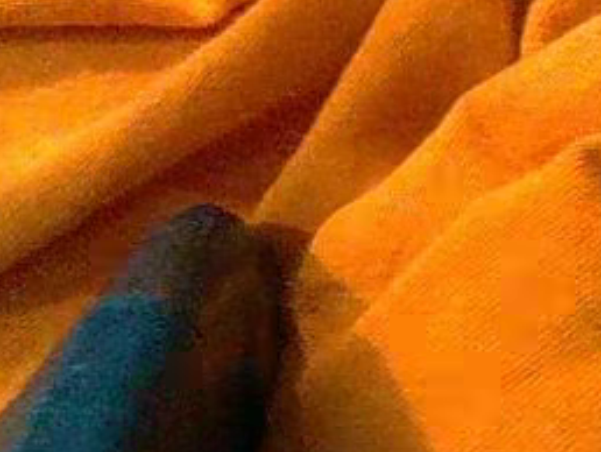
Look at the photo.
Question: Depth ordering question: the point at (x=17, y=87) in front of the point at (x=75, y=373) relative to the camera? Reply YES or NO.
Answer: NO

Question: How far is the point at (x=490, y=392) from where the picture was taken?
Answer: 79 mm

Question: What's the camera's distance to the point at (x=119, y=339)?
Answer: 74 mm

